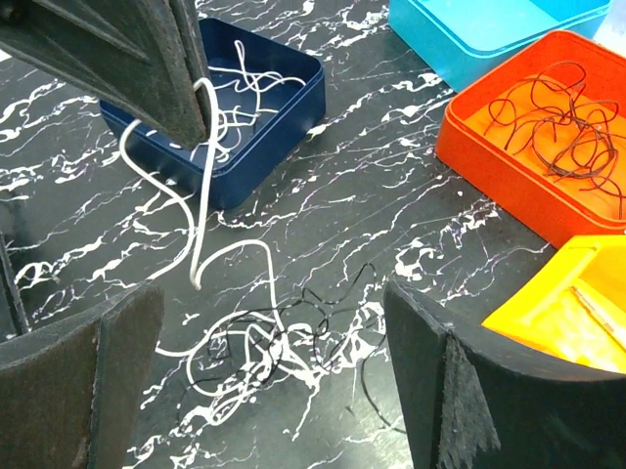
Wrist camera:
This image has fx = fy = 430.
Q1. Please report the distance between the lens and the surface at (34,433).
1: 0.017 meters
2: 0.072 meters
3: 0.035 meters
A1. 2

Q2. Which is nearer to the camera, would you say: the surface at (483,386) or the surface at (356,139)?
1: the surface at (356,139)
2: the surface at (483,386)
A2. 2

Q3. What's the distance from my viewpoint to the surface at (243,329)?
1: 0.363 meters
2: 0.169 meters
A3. 1

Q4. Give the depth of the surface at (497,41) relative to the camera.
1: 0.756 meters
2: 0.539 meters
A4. 2

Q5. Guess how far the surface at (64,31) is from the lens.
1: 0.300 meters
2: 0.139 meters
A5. 2

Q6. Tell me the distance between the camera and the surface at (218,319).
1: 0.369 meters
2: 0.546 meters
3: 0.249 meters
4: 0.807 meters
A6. 1

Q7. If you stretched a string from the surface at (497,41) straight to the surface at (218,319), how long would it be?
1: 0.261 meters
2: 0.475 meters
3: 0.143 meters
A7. 2

